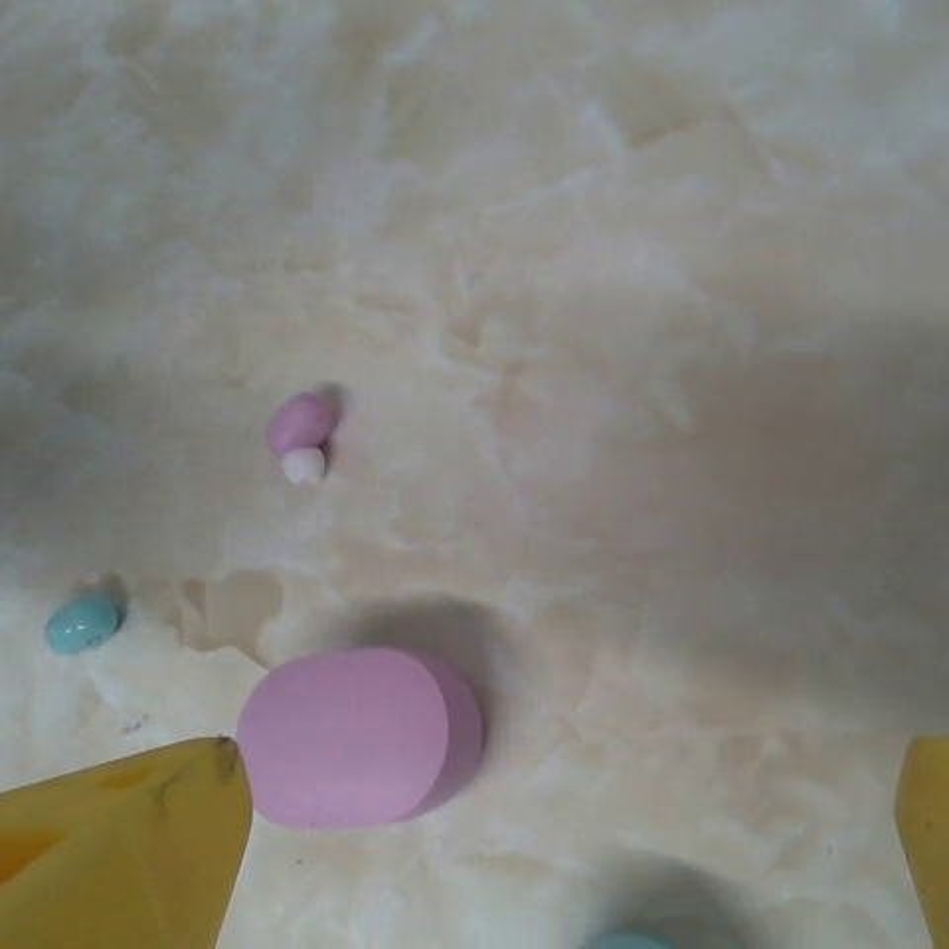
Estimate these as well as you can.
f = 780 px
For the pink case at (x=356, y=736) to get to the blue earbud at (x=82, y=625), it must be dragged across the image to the left.
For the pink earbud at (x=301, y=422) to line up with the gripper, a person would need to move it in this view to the right.
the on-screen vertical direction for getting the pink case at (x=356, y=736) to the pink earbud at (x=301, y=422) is up
